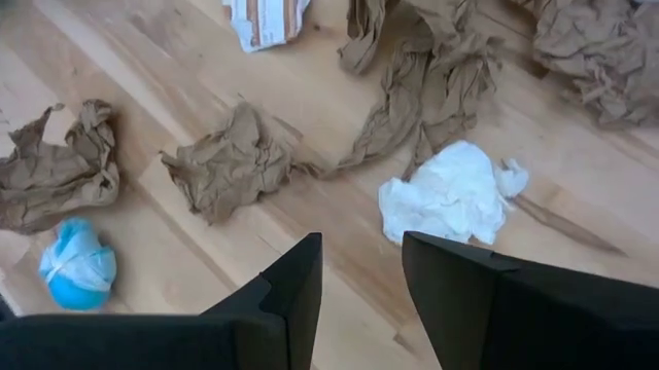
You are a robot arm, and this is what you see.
Question: What's the sideways direction that gets the gripper clear of the brown paper @ [58, 179]?
Answer: right

Question: If the white paper wad @ [266, 20] were picked up and set down at the brown paper @ [58, 179], which way would it have moved across the image: left or right?
Answer: left

Question: With the brown paper @ [58, 179] as the reference, is the white paper wad @ [266, 20] down or up on screen?
Answer: up

